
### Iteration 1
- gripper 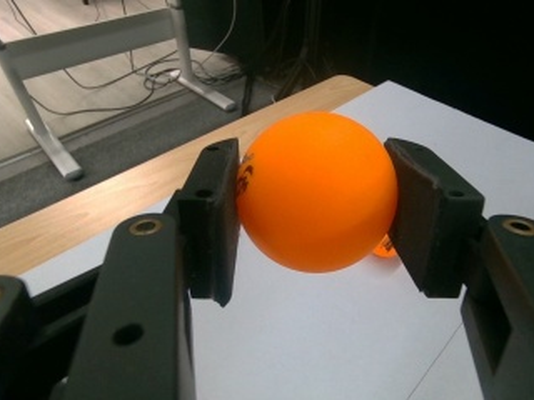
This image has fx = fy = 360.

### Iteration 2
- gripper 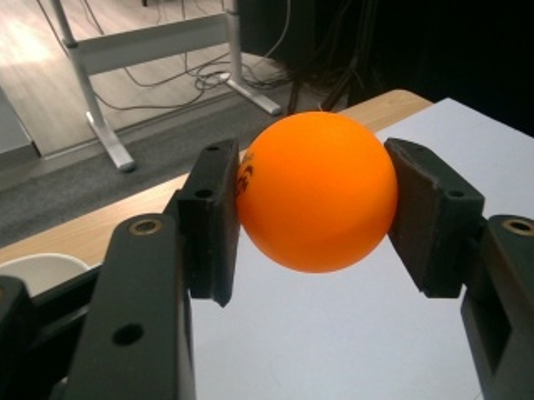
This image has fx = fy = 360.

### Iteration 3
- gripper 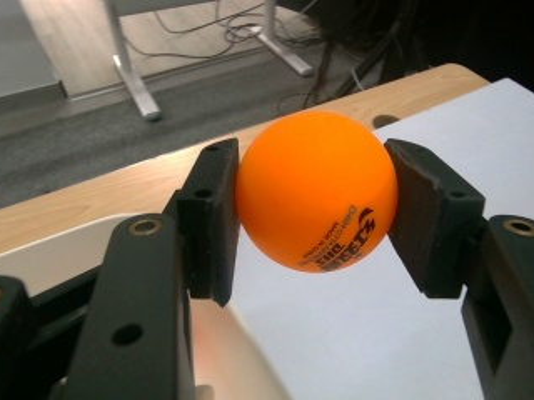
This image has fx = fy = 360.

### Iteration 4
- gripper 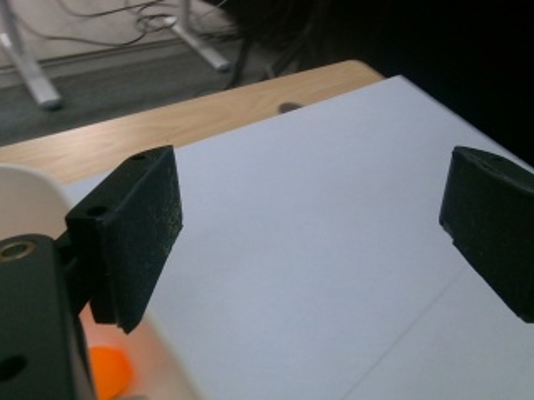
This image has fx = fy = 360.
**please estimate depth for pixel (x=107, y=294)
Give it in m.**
0.08 meters

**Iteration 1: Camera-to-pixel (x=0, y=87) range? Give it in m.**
2.08 meters

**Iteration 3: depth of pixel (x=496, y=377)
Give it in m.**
0.06 meters

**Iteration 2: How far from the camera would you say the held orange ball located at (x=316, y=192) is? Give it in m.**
0.09 meters

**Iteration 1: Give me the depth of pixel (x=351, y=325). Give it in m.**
0.30 meters

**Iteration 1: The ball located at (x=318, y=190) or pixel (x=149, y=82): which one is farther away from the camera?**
Pixel (x=149, y=82)

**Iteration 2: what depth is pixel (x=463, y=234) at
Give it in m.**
0.08 meters

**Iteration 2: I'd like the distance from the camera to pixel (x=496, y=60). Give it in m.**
1.19 meters

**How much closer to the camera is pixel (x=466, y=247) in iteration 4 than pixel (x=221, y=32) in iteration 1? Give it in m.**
1.81 meters

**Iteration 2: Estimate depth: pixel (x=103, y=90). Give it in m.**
2.11 meters

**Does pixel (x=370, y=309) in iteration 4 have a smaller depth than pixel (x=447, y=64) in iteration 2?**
Yep

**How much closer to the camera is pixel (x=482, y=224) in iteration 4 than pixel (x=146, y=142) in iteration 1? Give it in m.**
1.59 meters

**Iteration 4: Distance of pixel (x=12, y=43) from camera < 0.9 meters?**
Nope

